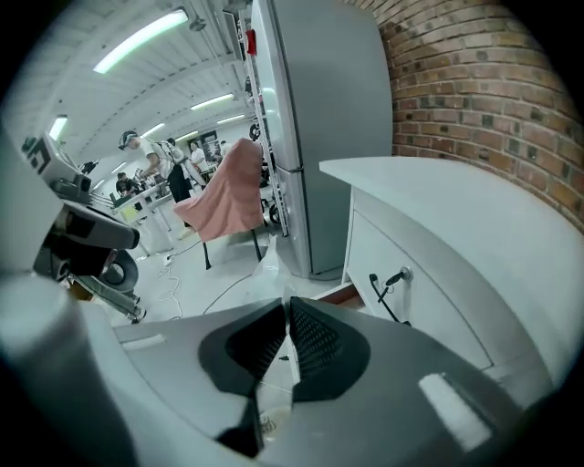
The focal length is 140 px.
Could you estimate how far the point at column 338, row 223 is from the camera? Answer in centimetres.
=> 71.9 cm
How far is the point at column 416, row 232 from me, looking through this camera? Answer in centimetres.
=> 12.6 cm
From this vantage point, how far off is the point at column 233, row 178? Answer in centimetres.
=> 76.6 cm
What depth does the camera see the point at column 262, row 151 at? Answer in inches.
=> 35.5 in
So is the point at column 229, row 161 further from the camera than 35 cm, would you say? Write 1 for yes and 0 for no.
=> 1
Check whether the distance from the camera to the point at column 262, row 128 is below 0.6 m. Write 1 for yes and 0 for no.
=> 0
